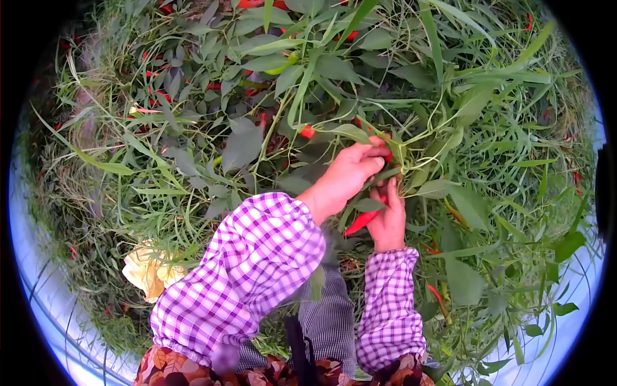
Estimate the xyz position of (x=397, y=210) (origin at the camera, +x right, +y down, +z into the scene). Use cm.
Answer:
(14.8, 2.8, 31.4)

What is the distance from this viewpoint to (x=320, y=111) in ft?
1.297

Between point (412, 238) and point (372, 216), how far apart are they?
195 mm

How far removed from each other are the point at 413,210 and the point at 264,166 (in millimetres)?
392

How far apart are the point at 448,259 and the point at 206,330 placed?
271mm

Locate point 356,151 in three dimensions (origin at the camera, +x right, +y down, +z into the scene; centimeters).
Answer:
(6.3, -5.8, 26.2)

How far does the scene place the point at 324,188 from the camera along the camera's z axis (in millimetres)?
233

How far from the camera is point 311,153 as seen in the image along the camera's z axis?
418 mm

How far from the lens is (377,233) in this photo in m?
0.337

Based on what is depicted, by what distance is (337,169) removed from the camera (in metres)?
0.242

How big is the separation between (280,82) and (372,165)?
0.172 m

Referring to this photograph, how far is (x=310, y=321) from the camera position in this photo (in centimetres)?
46.5

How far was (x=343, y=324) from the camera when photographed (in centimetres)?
44.2

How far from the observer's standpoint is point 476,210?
207 millimetres

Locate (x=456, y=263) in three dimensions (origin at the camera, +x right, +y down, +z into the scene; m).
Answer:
(0.171, 0.082, 0.174)

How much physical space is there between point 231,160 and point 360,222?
0.808ft

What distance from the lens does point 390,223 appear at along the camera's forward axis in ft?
1.042
